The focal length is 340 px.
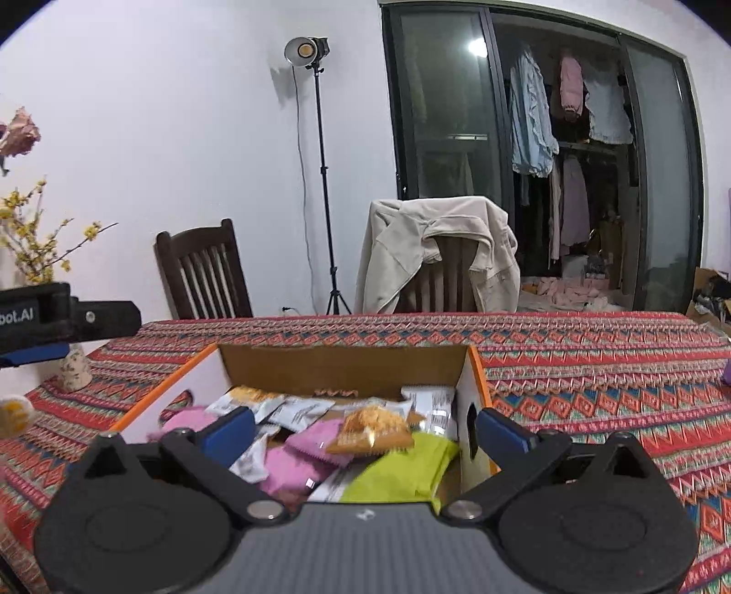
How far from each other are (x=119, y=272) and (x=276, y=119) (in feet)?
3.929

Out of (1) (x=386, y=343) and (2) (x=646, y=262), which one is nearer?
(1) (x=386, y=343)

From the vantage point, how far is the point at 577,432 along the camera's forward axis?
29.7 cm

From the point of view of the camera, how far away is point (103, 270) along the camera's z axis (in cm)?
62.9

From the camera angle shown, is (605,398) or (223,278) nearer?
(605,398)

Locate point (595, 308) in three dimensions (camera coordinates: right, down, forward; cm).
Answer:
(202.4, -19.8, 251.1)

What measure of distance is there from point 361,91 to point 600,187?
2783 millimetres

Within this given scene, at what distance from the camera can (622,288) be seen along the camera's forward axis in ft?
9.579

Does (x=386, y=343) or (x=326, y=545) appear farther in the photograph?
(x=386, y=343)

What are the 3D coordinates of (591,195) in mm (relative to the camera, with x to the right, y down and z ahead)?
(2353, -1416, 2781)

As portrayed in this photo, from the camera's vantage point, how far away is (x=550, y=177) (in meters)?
2.491

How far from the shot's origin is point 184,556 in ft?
0.125

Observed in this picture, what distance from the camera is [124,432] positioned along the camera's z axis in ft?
0.822

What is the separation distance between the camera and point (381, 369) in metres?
0.390

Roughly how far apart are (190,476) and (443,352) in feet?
1.082

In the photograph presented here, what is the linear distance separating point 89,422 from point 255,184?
48.26 inches

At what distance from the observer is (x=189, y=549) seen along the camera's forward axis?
40mm

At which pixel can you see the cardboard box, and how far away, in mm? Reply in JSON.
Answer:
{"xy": [343, 368], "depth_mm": 398}
